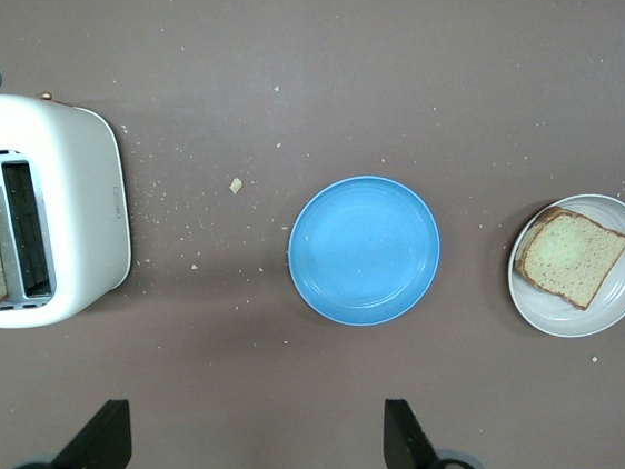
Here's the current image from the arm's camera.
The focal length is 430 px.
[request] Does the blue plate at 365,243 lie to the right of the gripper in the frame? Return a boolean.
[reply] true
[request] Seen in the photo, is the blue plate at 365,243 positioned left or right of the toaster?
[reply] right
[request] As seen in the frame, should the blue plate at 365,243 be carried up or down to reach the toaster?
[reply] up
